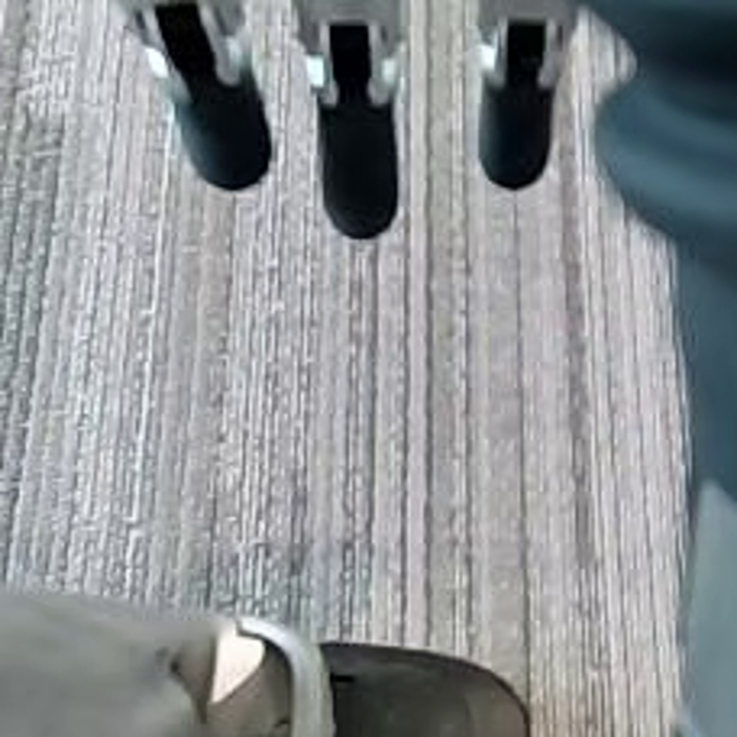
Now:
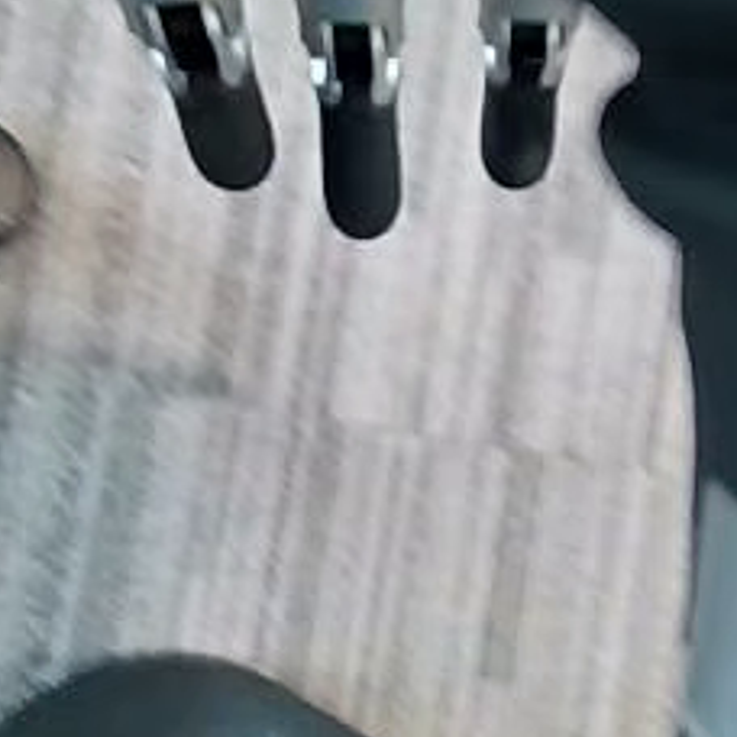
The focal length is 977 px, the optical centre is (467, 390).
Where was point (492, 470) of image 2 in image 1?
out of view
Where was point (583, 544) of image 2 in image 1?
out of view
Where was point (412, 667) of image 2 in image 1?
out of view
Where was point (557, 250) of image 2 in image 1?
out of view
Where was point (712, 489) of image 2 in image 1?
on the gripper
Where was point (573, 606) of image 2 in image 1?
out of view
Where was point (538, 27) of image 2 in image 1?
on the gripper
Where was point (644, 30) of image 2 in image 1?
on the gripper
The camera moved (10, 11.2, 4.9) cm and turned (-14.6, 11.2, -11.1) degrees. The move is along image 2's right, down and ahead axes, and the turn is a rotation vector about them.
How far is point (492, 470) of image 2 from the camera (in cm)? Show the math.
In image 1: out of view, so can't triangulate
Estimated depth: about 50.4 cm
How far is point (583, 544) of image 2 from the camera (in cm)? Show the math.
In image 1: out of view, so can't triangulate
Estimated depth: about 52.5 cm
